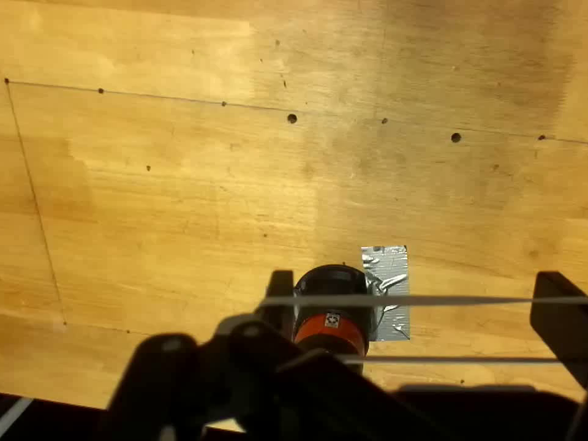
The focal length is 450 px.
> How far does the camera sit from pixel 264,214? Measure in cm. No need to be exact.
Depth: 49 centimetres.
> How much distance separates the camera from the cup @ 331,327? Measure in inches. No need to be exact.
17 inches from the camera.
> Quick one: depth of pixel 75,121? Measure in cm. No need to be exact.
It's roughly 49 centimetres from the lens.
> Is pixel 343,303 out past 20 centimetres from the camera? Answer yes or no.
Yes.
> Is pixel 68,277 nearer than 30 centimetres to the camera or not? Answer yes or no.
No.
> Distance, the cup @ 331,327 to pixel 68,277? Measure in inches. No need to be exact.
Roughly 14 inches in a straight line.
